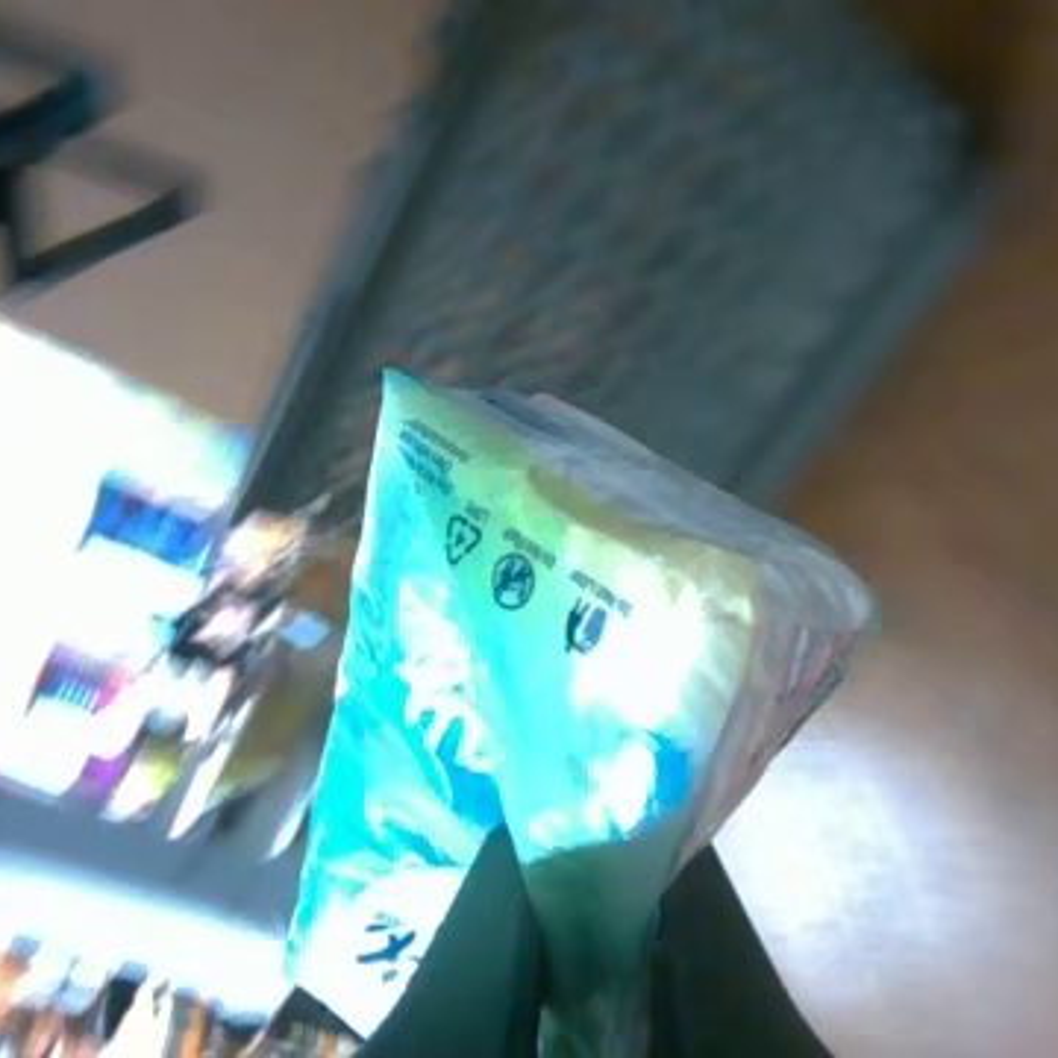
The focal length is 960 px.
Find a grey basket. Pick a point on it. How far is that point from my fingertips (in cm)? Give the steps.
Where the fingertips would meet: at (589, 875), depth ~ 9.5 cm
Grey basket: at (662, 230), depth ~ 46.0 cm
Forward = object depth - fingertip depth = 46.0 - 9.5 = 36.5 cm
Right of the fingertips ~ 3.5 cm
Down from the fingertips ~ -17.7 cm
Straight-line distance = sqrt(forward**2 + right**2 + down**2) = sqrt(36.5**2 + 3.5**2 + (-17.7)**2) = 40.7 cm
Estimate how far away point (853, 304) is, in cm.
50.9
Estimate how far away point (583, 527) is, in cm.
8.0
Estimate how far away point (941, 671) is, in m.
0.403
